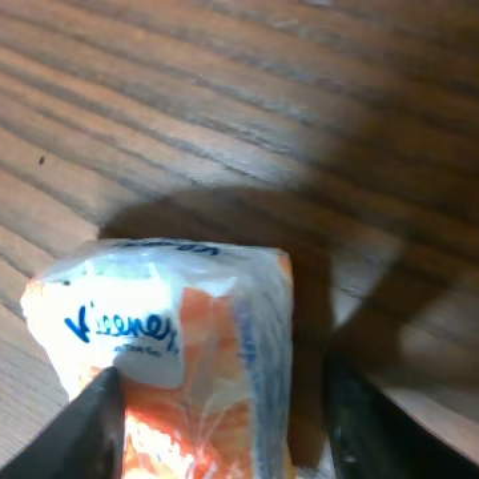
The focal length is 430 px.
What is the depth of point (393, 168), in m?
0.08
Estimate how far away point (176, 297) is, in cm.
7.8
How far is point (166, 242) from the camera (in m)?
0.10
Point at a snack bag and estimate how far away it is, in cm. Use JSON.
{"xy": [169, 308], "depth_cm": 7.9}
